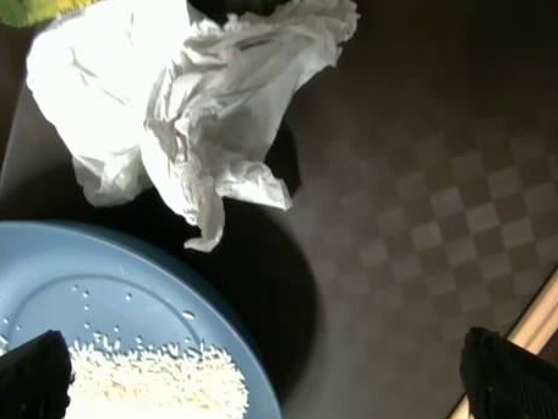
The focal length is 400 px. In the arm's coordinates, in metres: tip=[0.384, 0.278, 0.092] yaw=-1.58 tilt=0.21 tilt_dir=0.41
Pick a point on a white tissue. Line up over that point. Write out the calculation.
White tissue: at (164, 87)
Spot straight below the gripper: (275, 243)
Offset right in the image ≈ -0.042 m
Offset up in the image ≈ 0.069 m
Image right, in the arm's axes = (cos(yaw), sin(yaw)) = (cos(-1.58), sin(-1.58)) = (-0.009, -1.000)
Image up, in the arm's axes = (-sin(yaw), cos(yaw)) = (1.000, -0.009)
Move = offset right × image right + offset up × image up = -0.042 × (-0.009, -1.000) + 0.069 × (1.000, -0.009) = (0.069, 0.041) m
Goal = tip + move = (0.384, 0.278) + (0.069, 0.041) = (0.453, 0.319) m
Length of the move = √(0.069² + 0.041²) = 0.080 m
Lined up before the move (within 0.02 m)? 0.080 ≥ 0.02, so no
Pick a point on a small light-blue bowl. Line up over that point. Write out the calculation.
Small light-blue bowl: at (69, 277)
Spot straight below the gripper: (275, 243)
Offset right in the image ≈ -0.107 m
Offset up in the image ≈ -0.023 m
Image right, in the arm's axes = (cos(yaw), sin(yaw)) = (cos(-1.58), sin(-1.58)) = (-0.009, -1.000)
Image up, in the arm's axes = (-sin(yaw), cos(yaw)) = (1.000, -0.009)
Move = offset right × image right + offset up × image up = -0.107 × (-0.009, -1.000) + (-0.023) × (1.000, -0.009) = (-0.022, 0.107) m
Goal = tip + move = (0.384, 0.278) + (-0.022, 0.107) = (0.362, 0.385) m
Length of the move = √((-0.022)² + 0.107²) = 0.109 m
Lined up before the move (within 0.02 m)? 0.109 ≥ 0.02, so no
